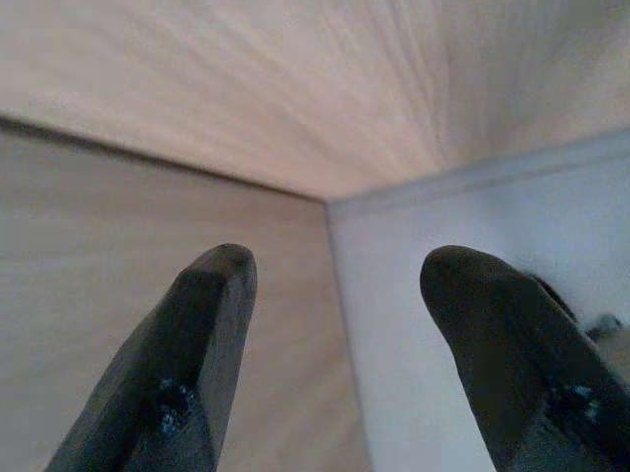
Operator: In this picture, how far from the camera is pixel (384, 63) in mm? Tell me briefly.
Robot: Pixel (384, 63) appears at a camera distance of 246 millimetres.
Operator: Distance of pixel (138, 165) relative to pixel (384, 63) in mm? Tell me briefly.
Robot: The straight-line distance between pixel (384, 63) and pixel (138, 165) is 221 millimetres.
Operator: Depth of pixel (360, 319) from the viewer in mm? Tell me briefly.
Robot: The scene depth at pixel (360, 319) is 745 millimetres.
